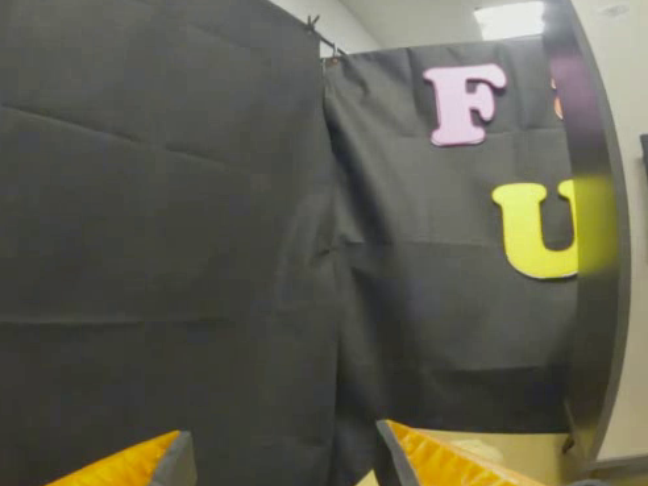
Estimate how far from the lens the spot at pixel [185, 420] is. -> 39.3 cm
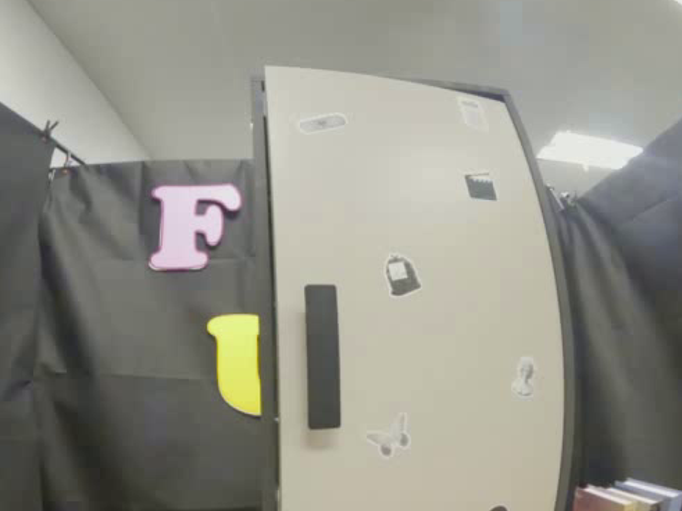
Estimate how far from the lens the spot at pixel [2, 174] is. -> 97.6 cm
